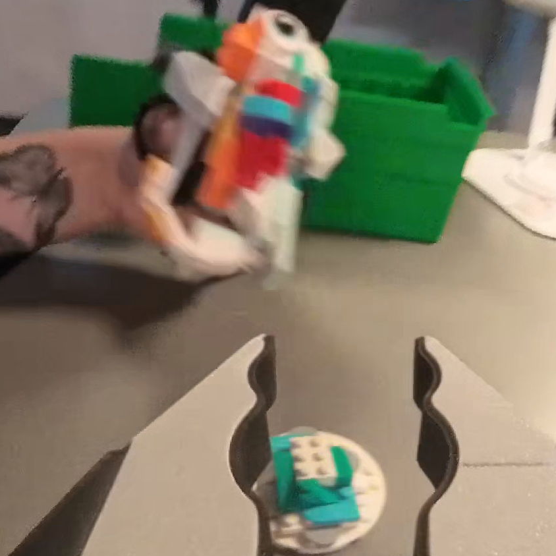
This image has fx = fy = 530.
Of the spot at 277,166 and the spot at 527,214, the camera is farther from the spot at 527,214.
The z-distance from the camera to the spot at 163,450 is 9.4 cm.
The scene depth at the spot at 63,136 is 33.5 cm.
Measured in 3D, the distance from the spot at 63,136 to the spot at 277,166 is 19.4 cm.
Judging by eye, the spot at 264,383 is 12.2 cm from the camera.
The Euclidean distance from the spot at 264,383 to the spot at 527,214 measures 45.2 cm.
The vector from the spot at 378,280 to the spot at 483,311 has a length of 7.6 cm.
The depth of the spot at 378,280 is 37.9 cm.
